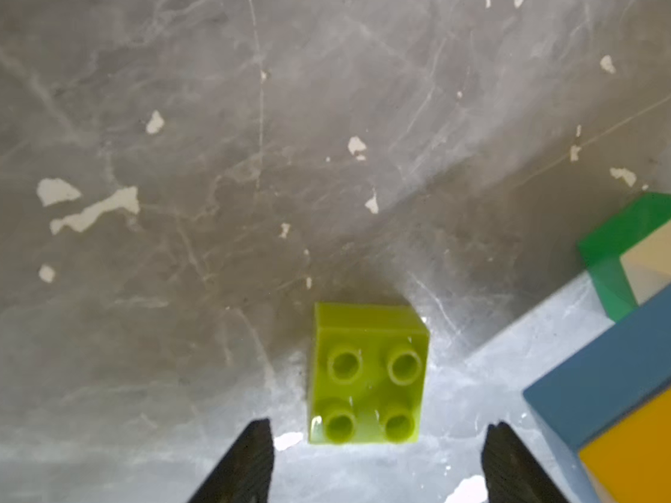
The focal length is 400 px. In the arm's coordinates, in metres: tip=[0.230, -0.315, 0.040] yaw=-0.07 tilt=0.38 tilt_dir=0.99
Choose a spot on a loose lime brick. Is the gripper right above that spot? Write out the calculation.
Loose lime brick: at (370, 373)
Where the gripper would land: (361, 411)
Gap right in the image: about 0.002 m
Gap up in the image: about 0.010 m
Image right, in the arm's axes = (cos(yaw), sin(yaw)) = (cos(-0.07), sin(-0.07)) = (0.998, -0.070)
Image up, in the arm's axes = (-sin(yaw), cos(yaw)) = (0.070, 0.998)
Move = gap right * image right + gap up * image up = 0.002 * (0.998, -0.070) + 0.010 * (0.070, 0.998) = (0.003, 0.010) m
Target = tip + move = (0.230, -0.315) + (0.003, 0.010) = (0.233, -0.305) m
Distance to move = sqrt(0.003^2 + 0.010^2) = 0.010 m
Lined up (within 0.02 m)? 0.010 < 0.02, so yes
